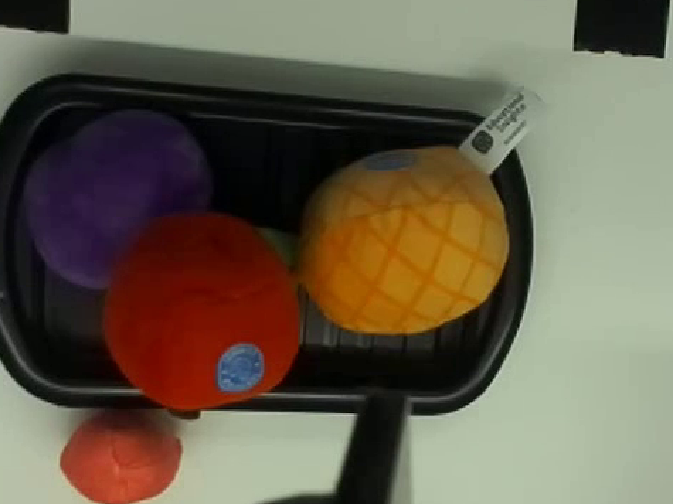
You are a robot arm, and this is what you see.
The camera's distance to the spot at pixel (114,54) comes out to 494 millimeters.
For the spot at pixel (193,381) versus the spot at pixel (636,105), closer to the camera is the spot at pixel (193,381).
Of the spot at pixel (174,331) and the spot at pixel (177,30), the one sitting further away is the spot at pixel (177,30).
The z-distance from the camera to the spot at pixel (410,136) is 503 millimeters.
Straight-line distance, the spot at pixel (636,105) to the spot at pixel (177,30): 227 millimeters.
